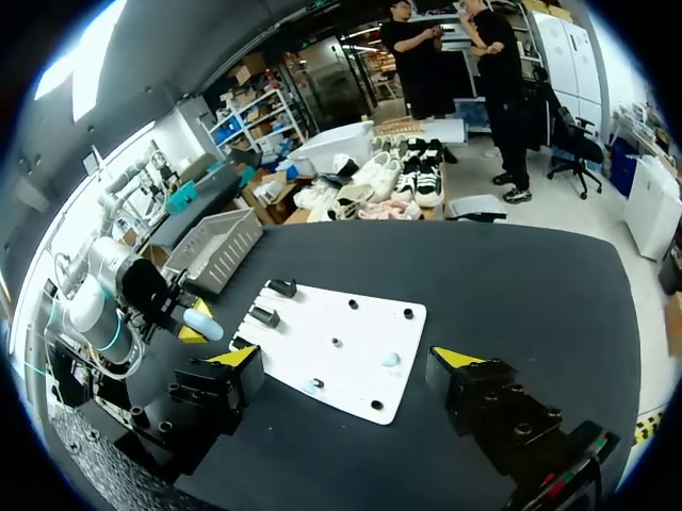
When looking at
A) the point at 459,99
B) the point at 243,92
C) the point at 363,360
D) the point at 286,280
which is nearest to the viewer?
the point at 363,360

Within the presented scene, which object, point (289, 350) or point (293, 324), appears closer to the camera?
point (289, 350)

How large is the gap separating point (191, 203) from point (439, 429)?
216.6 centimetres

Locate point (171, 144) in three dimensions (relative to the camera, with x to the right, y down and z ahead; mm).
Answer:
(-3573, -2524, 3032)

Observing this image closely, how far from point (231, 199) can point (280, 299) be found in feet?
4.372

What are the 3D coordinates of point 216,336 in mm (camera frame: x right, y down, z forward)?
(-160, 87, 238)

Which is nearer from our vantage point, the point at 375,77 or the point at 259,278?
the point at 259,278

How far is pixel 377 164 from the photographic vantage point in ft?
3.091

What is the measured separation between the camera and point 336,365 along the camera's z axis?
26.7 cm

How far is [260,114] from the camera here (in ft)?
9.375

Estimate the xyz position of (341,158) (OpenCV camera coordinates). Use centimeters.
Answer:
(-2.1, -53.6, 101.0)

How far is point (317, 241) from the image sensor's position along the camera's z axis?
0.471 m

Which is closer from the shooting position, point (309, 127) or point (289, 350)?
point (289, 350)

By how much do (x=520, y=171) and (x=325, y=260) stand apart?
5.645 ft

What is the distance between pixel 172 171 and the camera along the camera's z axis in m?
1.081

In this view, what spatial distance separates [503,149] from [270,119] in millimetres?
3561

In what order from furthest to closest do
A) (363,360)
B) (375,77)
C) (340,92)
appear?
(375,77) → (340,92) → (363,360)

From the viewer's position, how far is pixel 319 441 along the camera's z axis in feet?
0.691

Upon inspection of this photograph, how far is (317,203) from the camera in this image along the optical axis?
1029 mm

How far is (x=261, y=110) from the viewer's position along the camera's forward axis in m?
2.821

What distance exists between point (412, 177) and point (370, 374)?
2.628 feet

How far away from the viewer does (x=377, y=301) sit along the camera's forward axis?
0.310 meters

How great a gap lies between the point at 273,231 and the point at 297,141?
132.78 inches
